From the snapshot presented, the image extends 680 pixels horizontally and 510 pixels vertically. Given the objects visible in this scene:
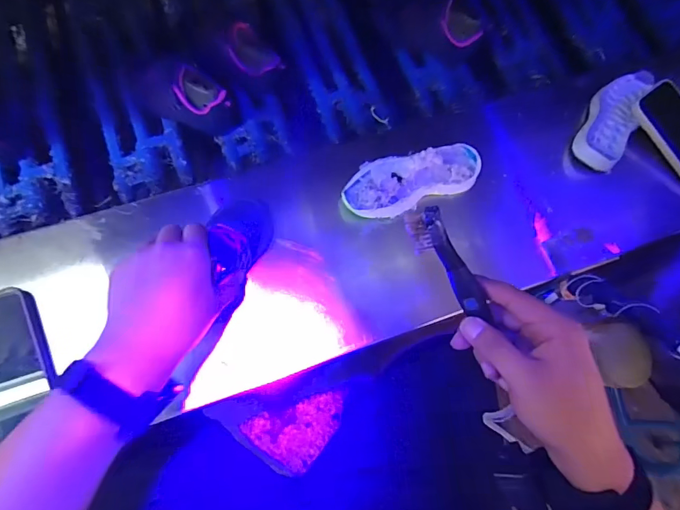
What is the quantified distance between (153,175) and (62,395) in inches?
12.82

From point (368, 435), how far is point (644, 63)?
2.247ft

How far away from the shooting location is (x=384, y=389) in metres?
0.627

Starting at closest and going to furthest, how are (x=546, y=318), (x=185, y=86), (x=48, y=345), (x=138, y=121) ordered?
(x=546, y=318), (x=48, y=345), (x=185, y=86), (x=138, y=121)

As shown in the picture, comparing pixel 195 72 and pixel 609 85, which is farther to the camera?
pixel 609 85

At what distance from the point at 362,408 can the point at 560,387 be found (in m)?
0.365

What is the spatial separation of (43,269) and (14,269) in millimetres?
28

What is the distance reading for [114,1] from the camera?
0.618 metres

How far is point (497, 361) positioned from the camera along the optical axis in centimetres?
32.5

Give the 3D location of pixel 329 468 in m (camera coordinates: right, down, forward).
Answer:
(-0.015, 0.301, 0.603)

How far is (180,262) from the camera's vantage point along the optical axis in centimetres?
35.5

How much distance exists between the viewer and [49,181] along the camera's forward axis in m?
0.532

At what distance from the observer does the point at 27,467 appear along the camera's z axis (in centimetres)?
26.8

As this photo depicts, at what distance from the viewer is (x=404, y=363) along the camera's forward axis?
0.625m

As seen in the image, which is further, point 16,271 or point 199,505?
point 199,505

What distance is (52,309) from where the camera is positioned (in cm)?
46.5

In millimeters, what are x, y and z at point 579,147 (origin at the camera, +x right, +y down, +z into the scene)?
(310, -139, 559)

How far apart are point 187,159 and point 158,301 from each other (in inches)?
10.81

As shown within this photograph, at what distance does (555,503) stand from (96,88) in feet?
2.257

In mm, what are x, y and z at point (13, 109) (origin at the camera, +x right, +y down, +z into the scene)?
(-432, -192, 558)

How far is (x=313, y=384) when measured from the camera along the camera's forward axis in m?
1.167

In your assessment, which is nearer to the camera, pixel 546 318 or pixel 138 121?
pixel 546 318

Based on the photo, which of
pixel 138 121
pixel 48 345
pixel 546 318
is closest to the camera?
pixel 546 318
